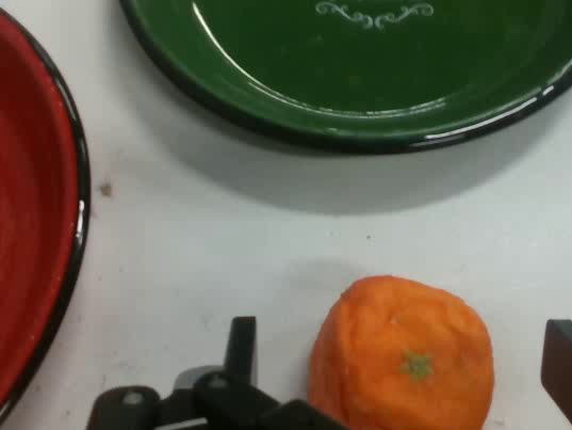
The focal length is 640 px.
The range from the camera to pixel [307, 263] is 25 cm.
In this image, the depth of pixel [30, 403] is roughly 24 cm.
The depth of pixel [185, 73] is 25 cm.
